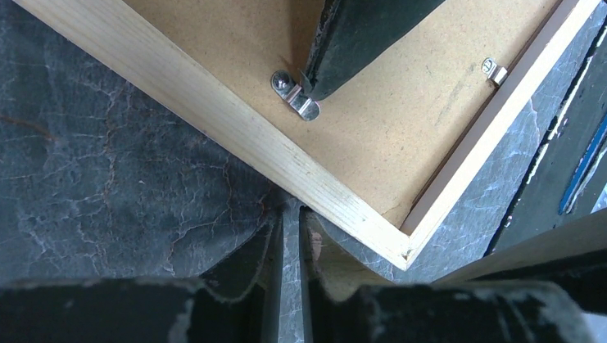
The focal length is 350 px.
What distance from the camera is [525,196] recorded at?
0.25m

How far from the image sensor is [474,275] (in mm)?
81

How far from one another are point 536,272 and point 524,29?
15.8 cm

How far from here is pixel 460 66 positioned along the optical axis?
0.16 metres

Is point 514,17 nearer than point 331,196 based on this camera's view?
No

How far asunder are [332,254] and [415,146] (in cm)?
9.3

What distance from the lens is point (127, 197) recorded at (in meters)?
0.12

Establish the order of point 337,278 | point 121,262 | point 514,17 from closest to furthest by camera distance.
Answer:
point 337,278, point 121,262, point 514,17

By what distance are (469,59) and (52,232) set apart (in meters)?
0.18

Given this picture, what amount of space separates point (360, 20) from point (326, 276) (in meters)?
0.07

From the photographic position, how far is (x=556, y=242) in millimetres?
74

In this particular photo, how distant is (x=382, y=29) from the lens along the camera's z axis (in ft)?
0.34

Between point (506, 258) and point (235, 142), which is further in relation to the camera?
point (235, 142)

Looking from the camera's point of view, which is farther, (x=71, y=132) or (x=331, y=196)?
(x=331, y=196)

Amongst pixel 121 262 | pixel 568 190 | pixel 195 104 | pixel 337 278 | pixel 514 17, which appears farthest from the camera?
pixel 568 190

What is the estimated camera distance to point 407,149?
0.540 feet

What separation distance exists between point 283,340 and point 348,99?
0.12 metres

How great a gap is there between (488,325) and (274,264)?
2.55 inches

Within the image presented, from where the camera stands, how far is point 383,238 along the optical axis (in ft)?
0.53

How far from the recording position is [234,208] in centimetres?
14.1

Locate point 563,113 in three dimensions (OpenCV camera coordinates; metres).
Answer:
(0.178, -0.040, 0.244)

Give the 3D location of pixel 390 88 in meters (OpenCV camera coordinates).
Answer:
(0.036, -0.034, 0.148)

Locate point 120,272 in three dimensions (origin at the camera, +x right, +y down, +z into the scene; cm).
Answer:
(-6.7, 3.7, 12.7)
